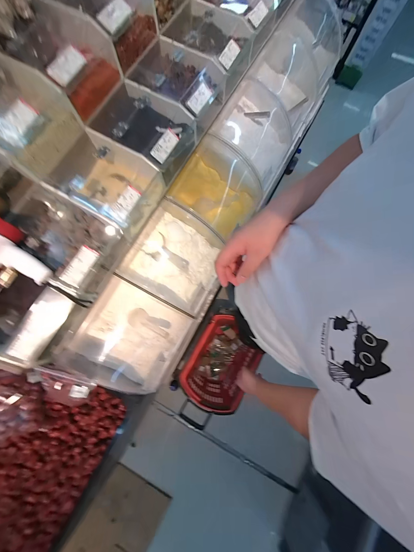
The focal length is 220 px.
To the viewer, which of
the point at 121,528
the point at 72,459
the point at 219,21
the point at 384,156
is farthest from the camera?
the point at 121,528

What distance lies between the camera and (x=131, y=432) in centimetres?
138.4

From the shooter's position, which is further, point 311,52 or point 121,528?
point 121,528

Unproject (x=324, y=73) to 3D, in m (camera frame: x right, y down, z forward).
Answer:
(0.576, -0.994, 1.058)

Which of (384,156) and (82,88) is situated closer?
(384,156)

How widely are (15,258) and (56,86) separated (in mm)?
412

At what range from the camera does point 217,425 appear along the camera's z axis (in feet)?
4.37

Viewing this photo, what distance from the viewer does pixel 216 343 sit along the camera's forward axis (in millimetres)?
1374

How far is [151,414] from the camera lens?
149.4 cm

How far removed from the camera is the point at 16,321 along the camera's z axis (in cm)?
49.2

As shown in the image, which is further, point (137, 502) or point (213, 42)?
point (137, 502)

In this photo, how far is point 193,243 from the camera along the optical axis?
84.3cm

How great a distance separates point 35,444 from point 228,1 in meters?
1.45

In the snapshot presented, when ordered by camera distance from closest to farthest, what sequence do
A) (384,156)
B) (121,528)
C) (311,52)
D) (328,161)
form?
(384,156) → (328,161) → (311,52) → (121,528)

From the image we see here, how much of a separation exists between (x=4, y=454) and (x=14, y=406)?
0.436 ft

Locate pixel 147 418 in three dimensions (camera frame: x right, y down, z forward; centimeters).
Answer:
(-40.6, 97.5, 146.9)

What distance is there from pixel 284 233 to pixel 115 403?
679mm

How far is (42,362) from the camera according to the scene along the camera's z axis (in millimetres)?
531

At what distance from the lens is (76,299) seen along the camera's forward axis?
1.725ft

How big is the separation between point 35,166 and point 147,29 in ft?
1.79

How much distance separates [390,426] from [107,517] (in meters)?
1.76

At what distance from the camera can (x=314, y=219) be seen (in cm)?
28.7

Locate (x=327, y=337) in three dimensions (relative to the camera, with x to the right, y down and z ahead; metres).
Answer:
(0.123, 0.064, 0.221)
